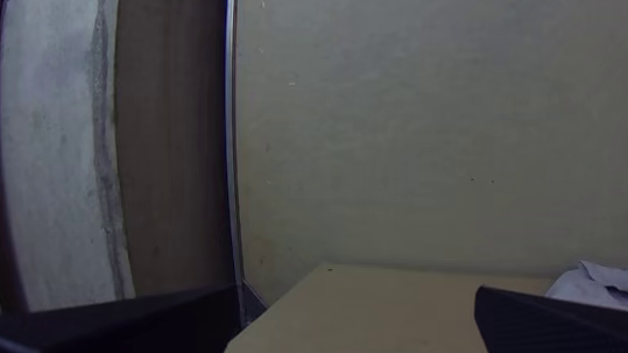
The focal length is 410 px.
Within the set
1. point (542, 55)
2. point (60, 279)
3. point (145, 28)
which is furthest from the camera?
point (60, 279)

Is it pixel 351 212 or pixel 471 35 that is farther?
pixel 351 212

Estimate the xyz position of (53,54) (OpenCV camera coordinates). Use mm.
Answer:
(-415, -194, 516)

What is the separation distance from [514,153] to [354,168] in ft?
0.764

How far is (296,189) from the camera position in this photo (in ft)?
2.093

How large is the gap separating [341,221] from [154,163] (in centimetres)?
29.9

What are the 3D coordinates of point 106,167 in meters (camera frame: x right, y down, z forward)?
(-0.286, -0.015, 0.502)

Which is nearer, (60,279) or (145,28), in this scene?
(145,28)

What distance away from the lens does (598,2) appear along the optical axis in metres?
0.423

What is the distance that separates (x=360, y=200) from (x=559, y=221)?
11.68 inches

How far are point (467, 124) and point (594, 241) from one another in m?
0.256

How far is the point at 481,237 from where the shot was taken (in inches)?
21.15

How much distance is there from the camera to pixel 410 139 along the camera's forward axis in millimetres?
559

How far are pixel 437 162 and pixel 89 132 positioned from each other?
49.2 cm

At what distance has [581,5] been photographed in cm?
43.4

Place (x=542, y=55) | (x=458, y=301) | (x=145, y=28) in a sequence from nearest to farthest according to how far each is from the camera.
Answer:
(x=458, y=301) → (x=542, y=55) → (x=145, y=28)

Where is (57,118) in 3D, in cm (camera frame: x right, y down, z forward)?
(-39.7, -9.2, 52.5)

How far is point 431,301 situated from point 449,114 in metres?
0.260

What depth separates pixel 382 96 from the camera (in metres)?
0.565

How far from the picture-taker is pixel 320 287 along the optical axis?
47.2 centimetres

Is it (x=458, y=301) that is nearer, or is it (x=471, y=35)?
(x=458, y=301)

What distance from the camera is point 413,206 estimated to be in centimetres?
57.1

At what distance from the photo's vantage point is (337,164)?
0.606m
